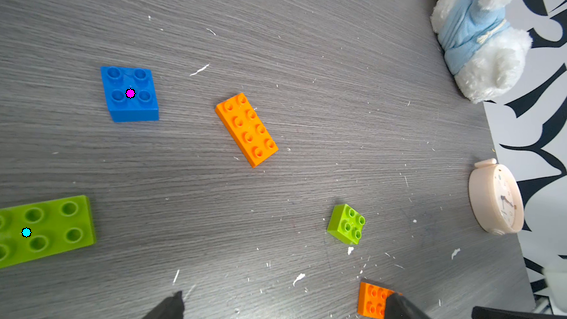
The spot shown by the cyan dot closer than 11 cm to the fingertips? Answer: no
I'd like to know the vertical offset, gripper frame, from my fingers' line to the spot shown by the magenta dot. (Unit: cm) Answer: up: 7.3
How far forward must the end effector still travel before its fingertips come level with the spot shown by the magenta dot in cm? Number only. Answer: 11.0
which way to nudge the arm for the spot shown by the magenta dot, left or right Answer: left
